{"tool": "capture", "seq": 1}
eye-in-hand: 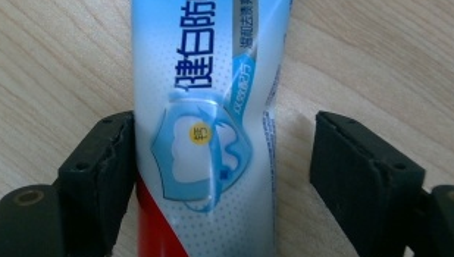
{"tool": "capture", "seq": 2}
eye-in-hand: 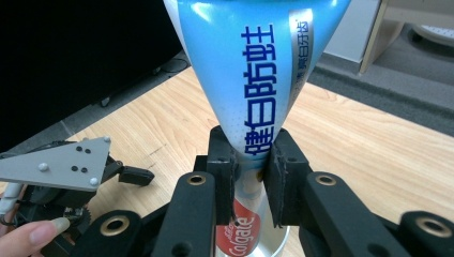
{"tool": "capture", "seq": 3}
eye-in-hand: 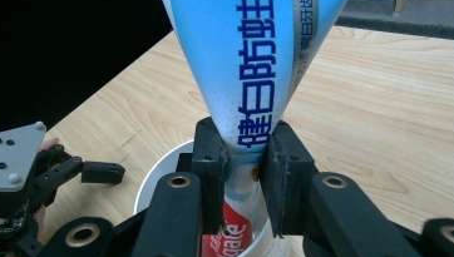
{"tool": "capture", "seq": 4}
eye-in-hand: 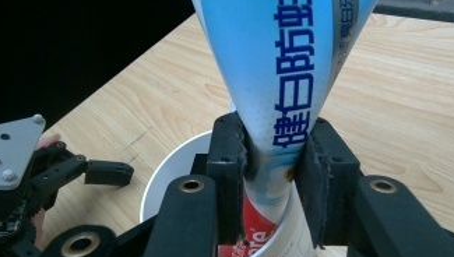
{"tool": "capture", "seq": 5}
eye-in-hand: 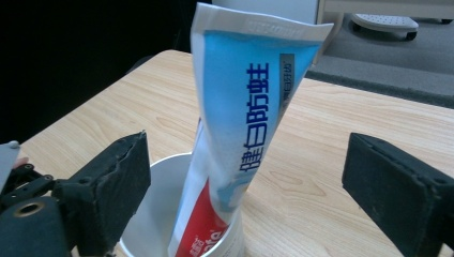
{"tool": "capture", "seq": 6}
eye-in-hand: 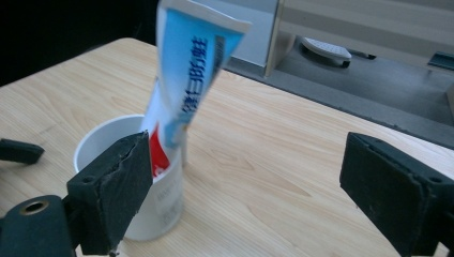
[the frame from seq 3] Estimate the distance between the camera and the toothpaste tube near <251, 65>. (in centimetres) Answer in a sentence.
The camera is separated from the toothpaste tube near <251, 65> by 6.6 centimeters.
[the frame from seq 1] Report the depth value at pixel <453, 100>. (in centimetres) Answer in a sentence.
Looking through the camera, pixel <453, 100> is about 11.7 centimeters away.
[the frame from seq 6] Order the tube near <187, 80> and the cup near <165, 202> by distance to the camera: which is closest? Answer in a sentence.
In the comparison between the tube near <187, 80> and the cup near <165, 202>, the closer to the camera is the tube.
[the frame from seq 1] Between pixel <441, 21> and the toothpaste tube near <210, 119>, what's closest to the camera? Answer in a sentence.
Measured from the camera, the closer of pixel <441, 21> and the toothpaste tube near <210, 119> is the toothpaste tube near <210, 119>.
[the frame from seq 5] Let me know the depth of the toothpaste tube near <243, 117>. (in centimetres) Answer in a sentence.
Seen from the camera, the toothpaste tube near <243, 117> lies at a depth of 8.3 centimeters.
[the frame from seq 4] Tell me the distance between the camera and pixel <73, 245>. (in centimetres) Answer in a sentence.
Seen from the camera, pixel <73, 245> lies at a depth of 5.8 centimeters.
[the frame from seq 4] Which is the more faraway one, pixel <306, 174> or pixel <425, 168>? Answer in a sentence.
When pixel <306, 174> and pixel <425, 168> are compared by camera distance, the farther is pixel <425, 168>.
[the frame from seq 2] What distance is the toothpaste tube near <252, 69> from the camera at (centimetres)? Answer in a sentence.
The depth of the toothpaste tube near <252, 69> is 6.3 centimeters.
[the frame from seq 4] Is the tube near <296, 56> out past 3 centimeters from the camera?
yes
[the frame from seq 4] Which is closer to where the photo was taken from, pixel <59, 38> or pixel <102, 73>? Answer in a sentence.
Between pixel <59, 38> and pixel <102, 73>, the one that comes first in depth is pixel <59, 38>.
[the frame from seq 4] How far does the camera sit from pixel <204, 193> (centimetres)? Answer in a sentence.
The distance from the camera to pixel <204, 193> comes out to 6.8 centimeters.
